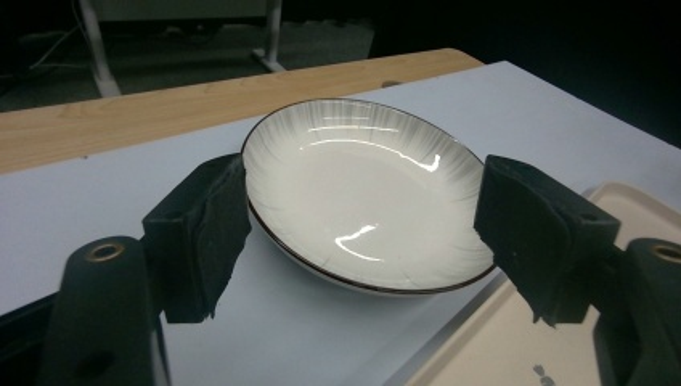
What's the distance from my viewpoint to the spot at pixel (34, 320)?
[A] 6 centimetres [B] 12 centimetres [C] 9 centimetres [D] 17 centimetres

A

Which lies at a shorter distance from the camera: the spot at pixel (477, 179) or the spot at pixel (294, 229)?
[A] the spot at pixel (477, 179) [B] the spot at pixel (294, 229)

B

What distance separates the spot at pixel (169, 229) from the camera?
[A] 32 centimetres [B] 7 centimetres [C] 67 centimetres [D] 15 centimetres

B

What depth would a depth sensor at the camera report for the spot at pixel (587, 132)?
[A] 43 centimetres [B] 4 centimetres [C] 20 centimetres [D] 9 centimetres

A

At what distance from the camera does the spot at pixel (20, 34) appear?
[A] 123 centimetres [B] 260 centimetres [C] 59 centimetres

A

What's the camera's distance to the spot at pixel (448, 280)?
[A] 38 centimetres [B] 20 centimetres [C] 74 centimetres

B

